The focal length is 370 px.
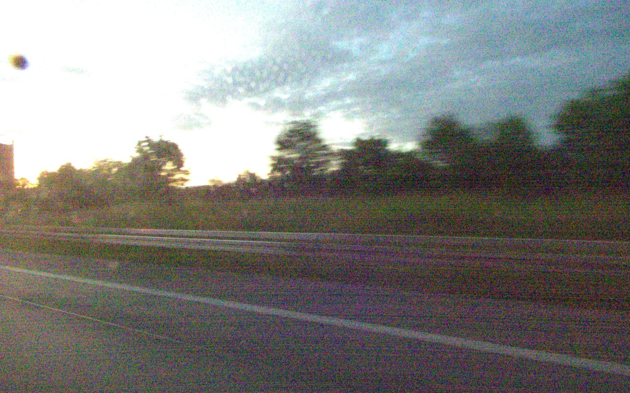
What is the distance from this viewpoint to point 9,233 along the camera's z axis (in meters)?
17.6

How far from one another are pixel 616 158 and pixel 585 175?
2.33 metres

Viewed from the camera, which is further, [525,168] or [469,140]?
[469,140]

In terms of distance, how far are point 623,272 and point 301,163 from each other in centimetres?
2133

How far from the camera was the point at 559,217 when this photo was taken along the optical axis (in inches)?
407

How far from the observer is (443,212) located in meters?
11.6

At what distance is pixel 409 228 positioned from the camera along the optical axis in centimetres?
1128

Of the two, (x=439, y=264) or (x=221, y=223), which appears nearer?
(x=439, y=264)

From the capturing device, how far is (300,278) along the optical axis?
840cm

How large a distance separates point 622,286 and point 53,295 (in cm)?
979

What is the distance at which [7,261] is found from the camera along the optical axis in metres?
11.2

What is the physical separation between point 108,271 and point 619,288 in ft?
35.3

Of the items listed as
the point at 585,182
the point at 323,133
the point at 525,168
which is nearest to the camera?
the point at 323,133

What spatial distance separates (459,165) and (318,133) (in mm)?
17498

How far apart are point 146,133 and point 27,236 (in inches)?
1493

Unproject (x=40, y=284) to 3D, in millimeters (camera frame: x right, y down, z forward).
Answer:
(-5856, 1810, 7531)

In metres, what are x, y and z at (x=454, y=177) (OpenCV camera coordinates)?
(14.23, -1.81, 38.57)

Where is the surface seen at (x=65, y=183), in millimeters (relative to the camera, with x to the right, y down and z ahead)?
(-52660, -2647, 75224)

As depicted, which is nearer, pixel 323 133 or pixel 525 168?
pixel 323 133

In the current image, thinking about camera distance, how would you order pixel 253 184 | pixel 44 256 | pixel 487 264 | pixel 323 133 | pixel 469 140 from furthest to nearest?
pixel 253 184 > pixel 469 140 > pixel 323 133 > pixel 44 256 > pixel 487 264

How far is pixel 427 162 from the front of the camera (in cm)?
4484

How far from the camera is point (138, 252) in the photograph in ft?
40.2

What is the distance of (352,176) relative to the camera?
2106 inches
